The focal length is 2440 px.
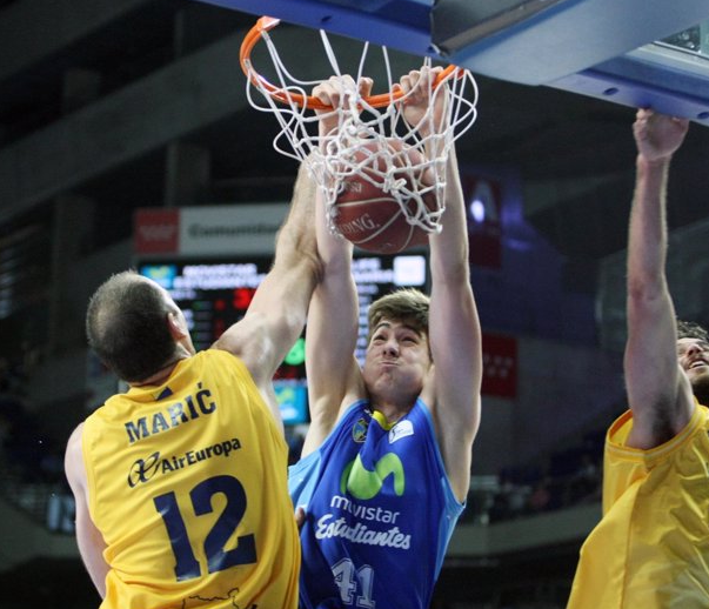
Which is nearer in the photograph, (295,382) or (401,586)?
(401,586)

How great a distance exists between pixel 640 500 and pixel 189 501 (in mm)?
1581

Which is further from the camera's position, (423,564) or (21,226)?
(21,226)

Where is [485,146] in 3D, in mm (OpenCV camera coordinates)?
(1662, -2014, 31071)

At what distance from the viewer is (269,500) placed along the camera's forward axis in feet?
19.2

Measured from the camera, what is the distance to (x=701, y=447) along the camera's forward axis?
6.89 meters

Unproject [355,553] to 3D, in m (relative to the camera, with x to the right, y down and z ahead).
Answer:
(0.00, 0.70, 6.82)

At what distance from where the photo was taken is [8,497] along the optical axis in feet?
103

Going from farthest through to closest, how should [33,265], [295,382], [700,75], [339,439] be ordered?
[33,265] > [295,382] > [339,439] > [700,75]

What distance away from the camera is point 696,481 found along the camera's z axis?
680 centimetres

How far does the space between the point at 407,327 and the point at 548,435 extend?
24883 mm

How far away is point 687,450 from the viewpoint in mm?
6834

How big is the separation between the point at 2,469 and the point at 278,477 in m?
26.7

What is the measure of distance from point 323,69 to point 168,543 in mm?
19122

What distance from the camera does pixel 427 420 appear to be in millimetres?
7172

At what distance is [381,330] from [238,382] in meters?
1.59

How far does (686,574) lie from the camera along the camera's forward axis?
21.7 feet

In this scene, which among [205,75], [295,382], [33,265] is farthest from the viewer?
[33,265]

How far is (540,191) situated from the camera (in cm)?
3328

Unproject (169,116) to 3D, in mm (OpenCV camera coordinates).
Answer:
(-2469, -2508, 32647)

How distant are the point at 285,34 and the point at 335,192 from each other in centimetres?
1881

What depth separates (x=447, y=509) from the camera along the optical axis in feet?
23.3

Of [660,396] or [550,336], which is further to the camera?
[550,336]
